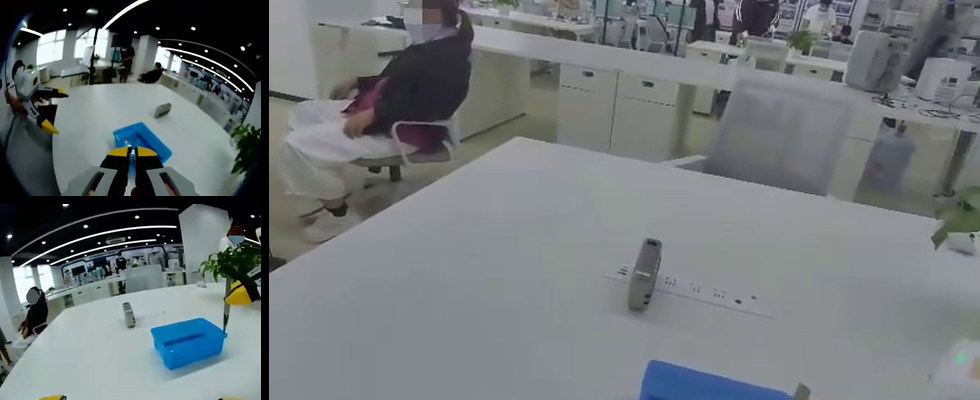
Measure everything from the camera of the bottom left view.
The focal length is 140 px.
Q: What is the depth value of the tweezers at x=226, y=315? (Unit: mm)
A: around 214 mm
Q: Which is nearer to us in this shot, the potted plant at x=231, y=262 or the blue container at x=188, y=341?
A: the blue container
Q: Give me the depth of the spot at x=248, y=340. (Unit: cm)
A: around 28.9 cm
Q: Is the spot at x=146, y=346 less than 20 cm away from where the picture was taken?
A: nope
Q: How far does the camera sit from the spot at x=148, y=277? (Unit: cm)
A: around 173.9 cm
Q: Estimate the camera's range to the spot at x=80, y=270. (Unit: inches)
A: around 202.1 in
